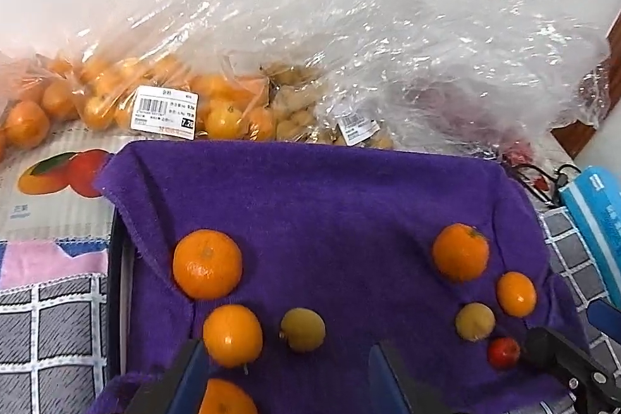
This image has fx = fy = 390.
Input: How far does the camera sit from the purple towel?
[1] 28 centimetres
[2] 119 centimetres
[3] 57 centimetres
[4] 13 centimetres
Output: 1
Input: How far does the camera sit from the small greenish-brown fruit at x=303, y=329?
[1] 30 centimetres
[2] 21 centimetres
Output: 2
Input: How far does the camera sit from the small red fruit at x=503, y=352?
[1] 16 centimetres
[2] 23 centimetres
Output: 2
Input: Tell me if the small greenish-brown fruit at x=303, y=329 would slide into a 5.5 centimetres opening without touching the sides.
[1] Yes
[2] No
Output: 1
